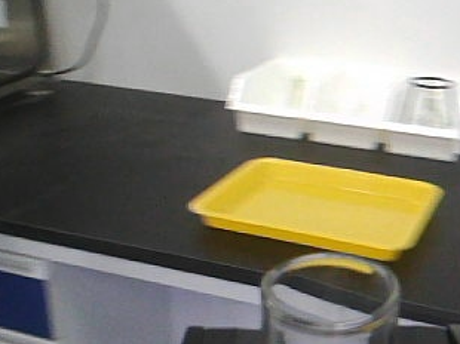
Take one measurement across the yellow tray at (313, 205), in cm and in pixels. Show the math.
Physical size: about 33.8 cm
Edges: (208, 188), (425, 224)
Size in the image = sqrt((425 - 208)^2 + (224 - 188)^2) = 220 px
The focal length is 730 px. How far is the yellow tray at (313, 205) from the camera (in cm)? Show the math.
Depth = focal length * physical size / size in the image = 730 * 33.8 / 220 = 112.2 cm
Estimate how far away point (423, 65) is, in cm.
155.3
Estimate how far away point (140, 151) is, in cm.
137.4
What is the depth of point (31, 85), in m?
1.696
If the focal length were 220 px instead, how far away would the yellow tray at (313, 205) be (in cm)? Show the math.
Depth = focal length * physical size / size in the image = 220 * 33.8 / 220 = 33.8 cm
